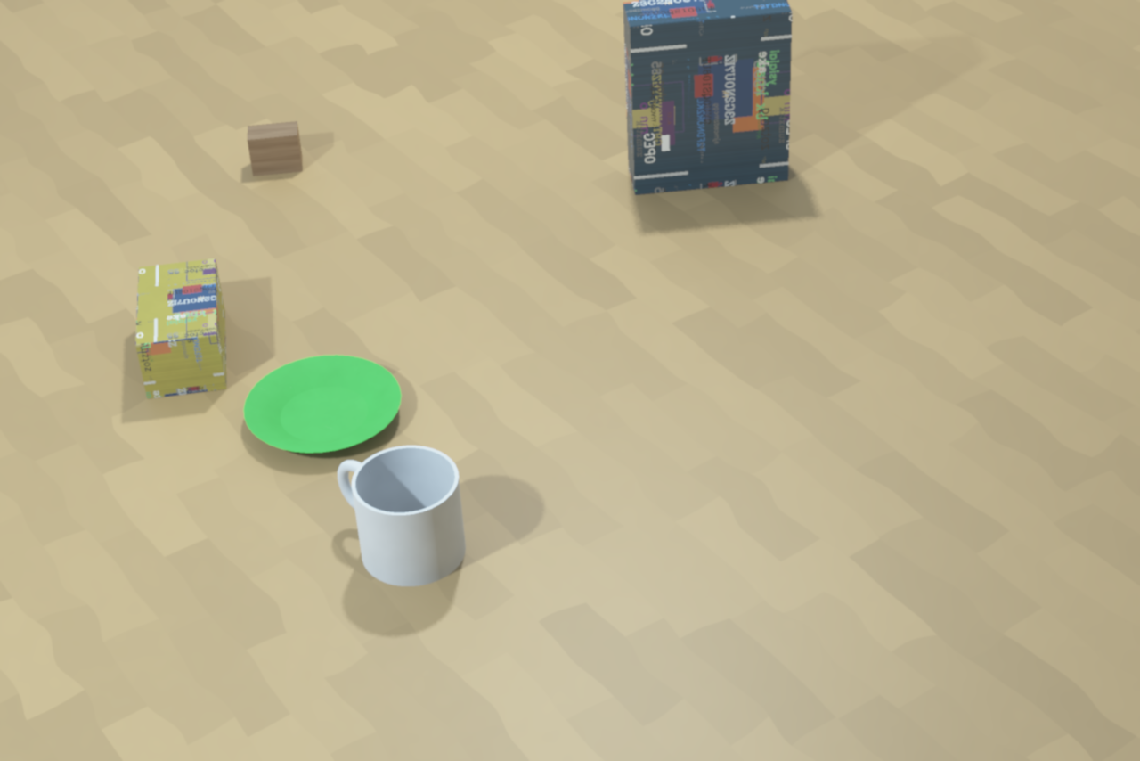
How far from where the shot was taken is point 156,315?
197.7cm

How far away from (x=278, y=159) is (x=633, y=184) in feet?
1.313

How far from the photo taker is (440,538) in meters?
1.735

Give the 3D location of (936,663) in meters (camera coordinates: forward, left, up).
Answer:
(1.655, -0.296, -0.228)

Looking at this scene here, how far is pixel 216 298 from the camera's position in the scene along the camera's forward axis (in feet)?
6.570

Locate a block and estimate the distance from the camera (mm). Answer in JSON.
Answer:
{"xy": [274, 148], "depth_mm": 2278}

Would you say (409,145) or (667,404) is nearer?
(667,404)

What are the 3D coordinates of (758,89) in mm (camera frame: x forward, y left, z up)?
(2165, -199, 307)

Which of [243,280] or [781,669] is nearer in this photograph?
[781,669]

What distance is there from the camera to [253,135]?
227.4cm

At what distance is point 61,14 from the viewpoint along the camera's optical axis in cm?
263.1

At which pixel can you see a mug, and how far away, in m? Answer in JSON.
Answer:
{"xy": [411, 535], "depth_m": 1.720}

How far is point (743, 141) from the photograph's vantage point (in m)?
2.201

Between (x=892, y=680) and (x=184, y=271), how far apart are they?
0.828 metres

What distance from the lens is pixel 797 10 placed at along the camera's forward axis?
2550mm

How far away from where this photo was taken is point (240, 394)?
198.0 cm

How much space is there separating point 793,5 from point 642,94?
0.484m

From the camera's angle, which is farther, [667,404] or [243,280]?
[243,280]

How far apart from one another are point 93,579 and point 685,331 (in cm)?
62.4
